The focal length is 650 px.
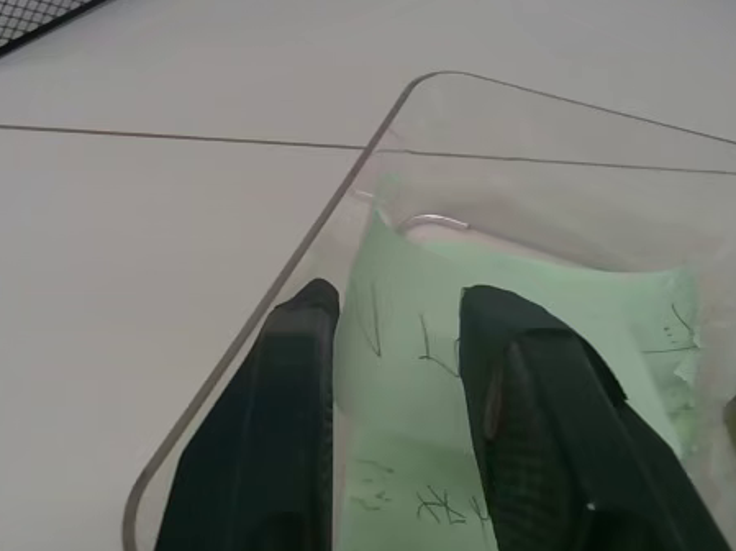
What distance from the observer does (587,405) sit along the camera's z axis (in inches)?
2.65

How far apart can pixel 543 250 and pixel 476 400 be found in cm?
12.7

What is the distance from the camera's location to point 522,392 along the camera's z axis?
0.07 metres

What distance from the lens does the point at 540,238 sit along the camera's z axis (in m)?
0.21

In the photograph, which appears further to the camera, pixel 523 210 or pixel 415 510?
pixel 523 210

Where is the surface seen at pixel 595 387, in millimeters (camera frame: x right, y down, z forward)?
(24, 12, 69)

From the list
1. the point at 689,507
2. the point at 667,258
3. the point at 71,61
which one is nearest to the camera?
the point at 689,507

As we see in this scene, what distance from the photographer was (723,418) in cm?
16.5

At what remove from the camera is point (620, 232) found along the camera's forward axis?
21.1cm

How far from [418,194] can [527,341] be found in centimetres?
14.4

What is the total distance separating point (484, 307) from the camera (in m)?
0.08

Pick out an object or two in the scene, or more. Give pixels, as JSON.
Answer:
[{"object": "green note", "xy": [579, 291]}]

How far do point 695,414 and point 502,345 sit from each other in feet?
0.35

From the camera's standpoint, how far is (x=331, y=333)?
0.08 metres

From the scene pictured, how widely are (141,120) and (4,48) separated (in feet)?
0.27

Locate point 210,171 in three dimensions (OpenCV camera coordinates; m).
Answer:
(-0.054, -0.036, 0.218)

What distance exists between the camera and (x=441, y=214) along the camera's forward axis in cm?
21.0

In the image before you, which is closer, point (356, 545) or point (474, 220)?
point (356, 545)
